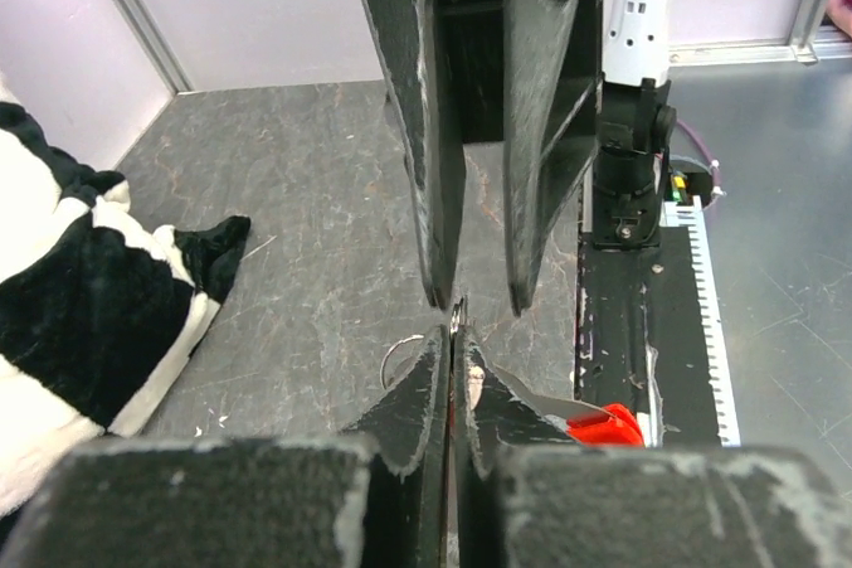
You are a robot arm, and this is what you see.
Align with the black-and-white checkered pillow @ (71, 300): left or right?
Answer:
left
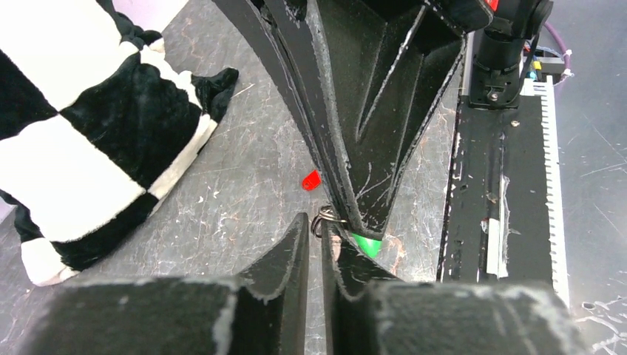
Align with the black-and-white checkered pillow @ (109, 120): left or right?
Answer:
left
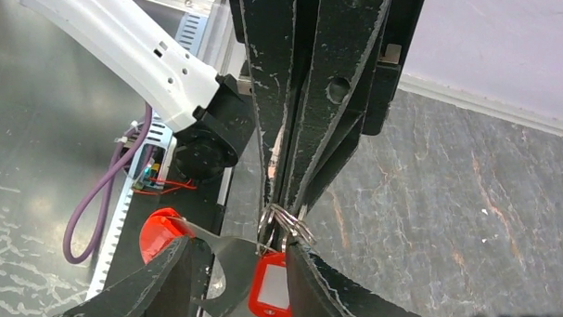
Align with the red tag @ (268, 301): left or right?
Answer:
right
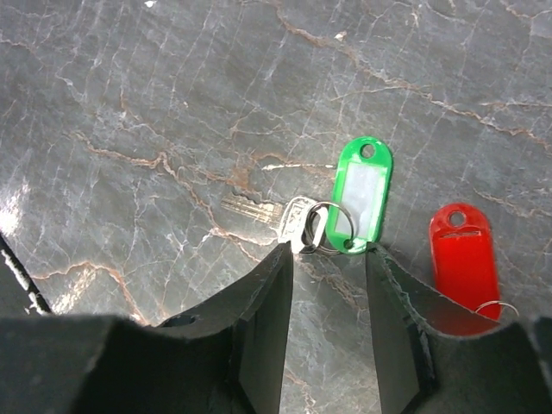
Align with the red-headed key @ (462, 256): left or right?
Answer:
right
